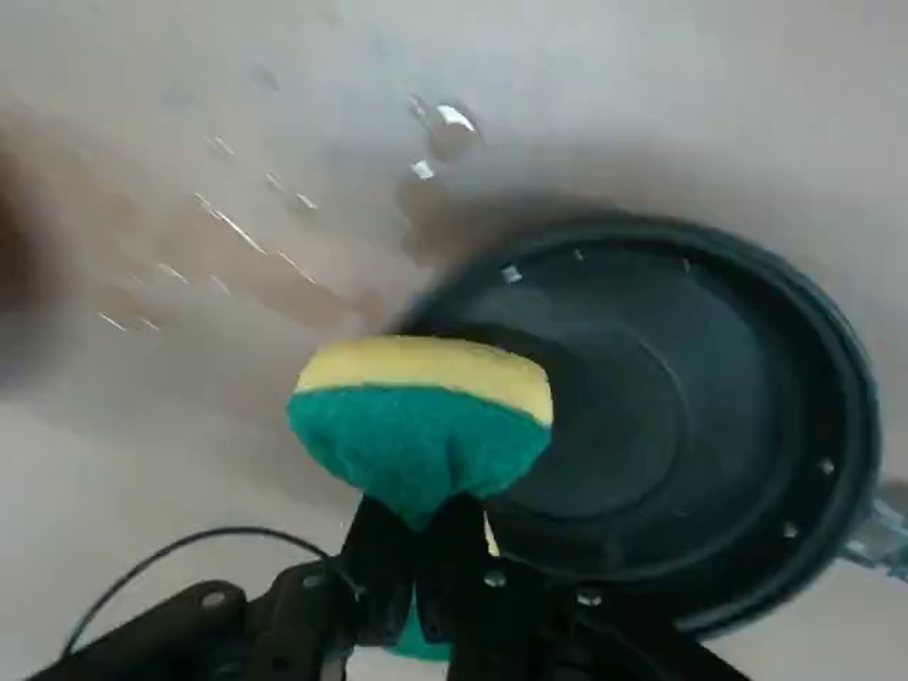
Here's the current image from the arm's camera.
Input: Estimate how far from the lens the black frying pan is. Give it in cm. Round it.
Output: 20
